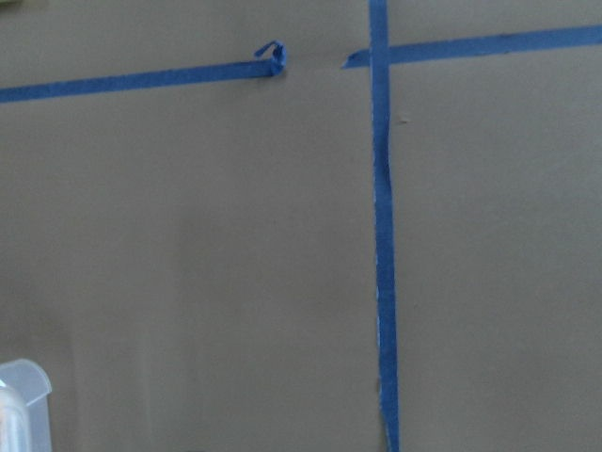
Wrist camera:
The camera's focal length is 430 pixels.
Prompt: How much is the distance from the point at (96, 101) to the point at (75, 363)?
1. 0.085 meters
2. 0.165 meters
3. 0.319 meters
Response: 2

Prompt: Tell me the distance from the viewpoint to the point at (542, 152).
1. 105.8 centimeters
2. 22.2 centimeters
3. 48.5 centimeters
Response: 2

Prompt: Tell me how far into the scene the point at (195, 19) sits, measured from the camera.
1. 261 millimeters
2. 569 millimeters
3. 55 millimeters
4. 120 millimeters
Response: 1

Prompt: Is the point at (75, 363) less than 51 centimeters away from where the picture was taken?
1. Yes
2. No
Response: 1

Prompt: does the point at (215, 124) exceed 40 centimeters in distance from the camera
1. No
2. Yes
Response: 1

